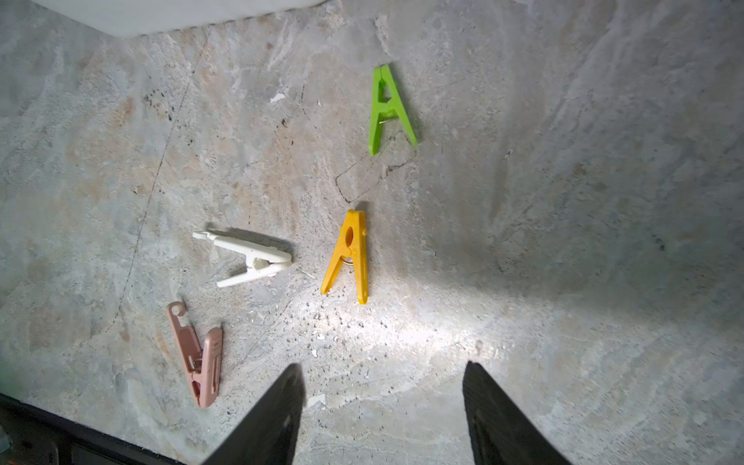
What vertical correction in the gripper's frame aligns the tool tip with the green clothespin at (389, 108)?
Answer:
Up by 7.8 cm
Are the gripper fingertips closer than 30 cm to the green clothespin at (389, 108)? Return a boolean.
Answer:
True
